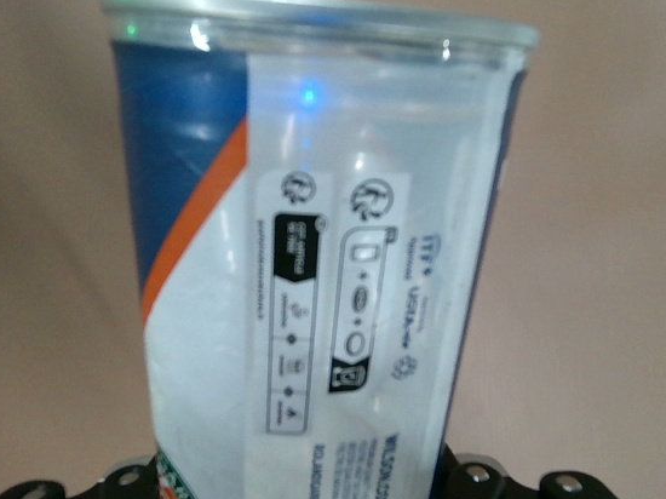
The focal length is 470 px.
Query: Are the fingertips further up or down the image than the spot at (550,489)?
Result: up
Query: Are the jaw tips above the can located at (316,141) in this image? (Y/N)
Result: N
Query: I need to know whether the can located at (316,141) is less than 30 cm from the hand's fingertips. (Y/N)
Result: Y
